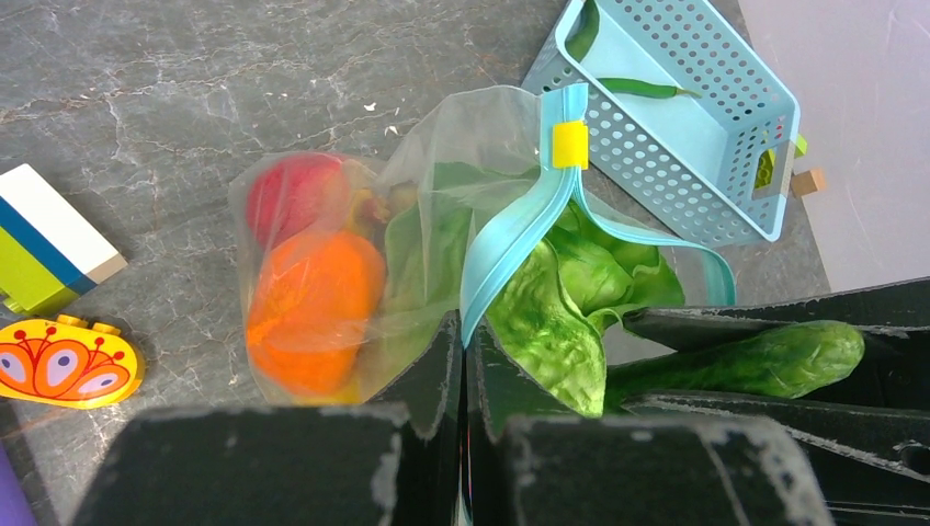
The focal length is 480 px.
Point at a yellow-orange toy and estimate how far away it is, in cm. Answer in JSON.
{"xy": [72, 366], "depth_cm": 23.8}
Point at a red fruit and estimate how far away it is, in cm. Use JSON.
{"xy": [302, 191], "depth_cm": 32.1}
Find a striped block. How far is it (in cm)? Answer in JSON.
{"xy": [59, 258], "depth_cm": 24.6}
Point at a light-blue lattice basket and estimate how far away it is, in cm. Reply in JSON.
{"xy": [705, 141], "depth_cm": 57.5}
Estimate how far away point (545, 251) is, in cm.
16.5
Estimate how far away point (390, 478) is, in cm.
3.1
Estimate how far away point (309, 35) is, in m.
0.371
